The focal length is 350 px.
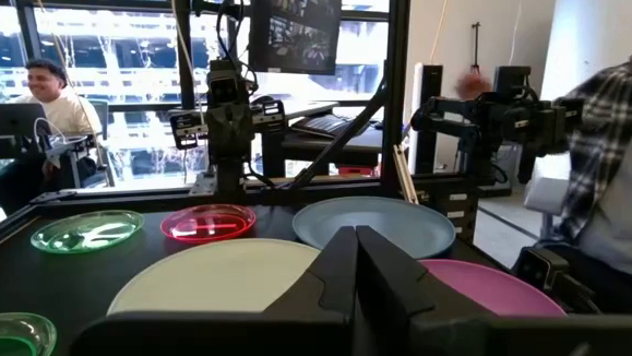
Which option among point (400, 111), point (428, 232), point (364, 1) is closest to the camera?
point (428, 232)

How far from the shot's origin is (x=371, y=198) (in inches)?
28.33

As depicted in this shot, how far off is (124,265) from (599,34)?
3780mm

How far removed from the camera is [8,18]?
2.573 metres

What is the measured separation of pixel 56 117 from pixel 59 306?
205.0cm

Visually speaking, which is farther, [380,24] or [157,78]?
[380,24]

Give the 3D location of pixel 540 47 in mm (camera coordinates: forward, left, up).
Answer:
(3467, -2243, 1302)

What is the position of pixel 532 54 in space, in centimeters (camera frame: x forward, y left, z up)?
(346.7, -215.5, 123.5)

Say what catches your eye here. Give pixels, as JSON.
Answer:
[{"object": "plaid sleeve", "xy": [593, 149]}]

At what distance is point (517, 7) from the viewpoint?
3317 millimetres

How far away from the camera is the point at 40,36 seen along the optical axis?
266.7 cm

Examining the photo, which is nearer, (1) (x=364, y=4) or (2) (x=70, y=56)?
(2) (x=70, y=56)

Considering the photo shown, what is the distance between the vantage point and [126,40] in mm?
2796

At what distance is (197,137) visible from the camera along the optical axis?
22.54 inches

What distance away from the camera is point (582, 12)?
9.887 ft

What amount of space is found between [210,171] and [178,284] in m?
0.464

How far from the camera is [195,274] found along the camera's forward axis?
0.443 m

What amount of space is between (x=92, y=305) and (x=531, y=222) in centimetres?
307.8
